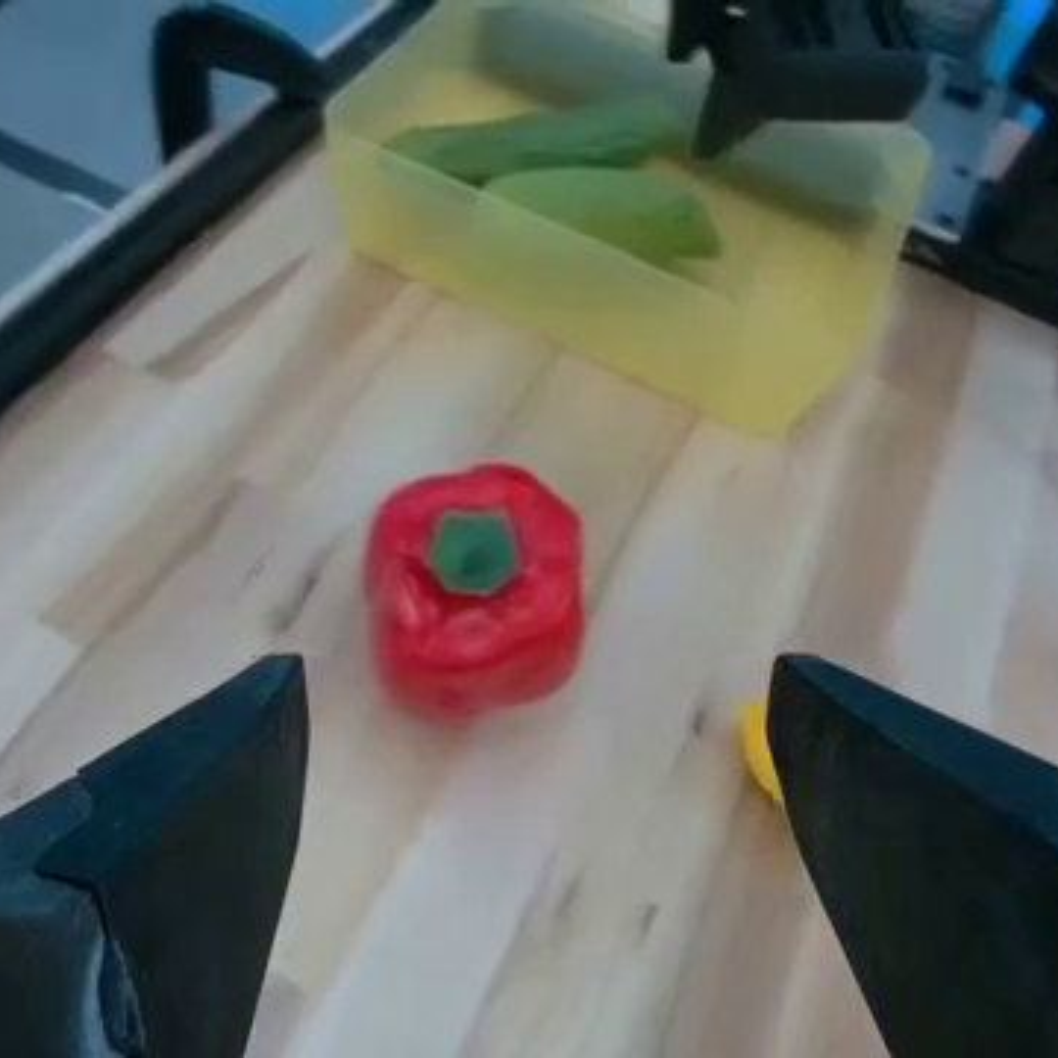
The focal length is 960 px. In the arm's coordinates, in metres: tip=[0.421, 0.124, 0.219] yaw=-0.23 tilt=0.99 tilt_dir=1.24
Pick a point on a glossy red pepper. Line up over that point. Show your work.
Glossy red pepper: at (474, 589)
Where the gripper would land: (373, 1033)
Gap right in the image ~ 0.018 m
Gap up in the image ~ 0.111 m
Image right, in the arm's axes = (cos(yaw), sin(yaw)) = (cos(-0.23), sin(-0.23)) = (0.974, -0.228)
Image up, in the arm's axes = (-sin(yaw), cos(yaw)) = (0.228, 0.974)
Move = gap right * image right + gap up * image up = 0.018 * (0.974, -0.228) + 0.111 * (0.228, 0.974) = (0.043, 0.104) m
Goal = tip + move = (0.421, 0.124) + (0.043, 0.104) = (0.464, 0.228) m
Distance to move = sqrt(0.043**2 + 0.104**2) = 0.113 m
Lined up before moving (within 0.02 m)? 0.113 >= 0.02, so no
